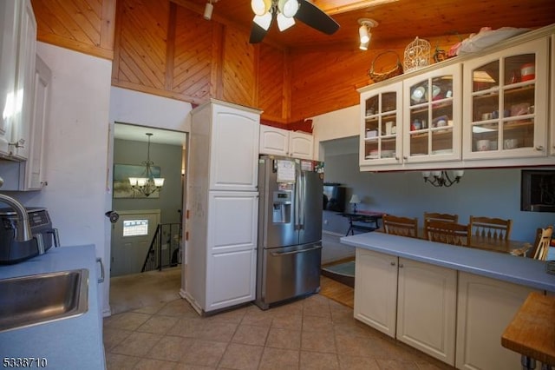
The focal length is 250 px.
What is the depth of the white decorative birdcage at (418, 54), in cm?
235.0
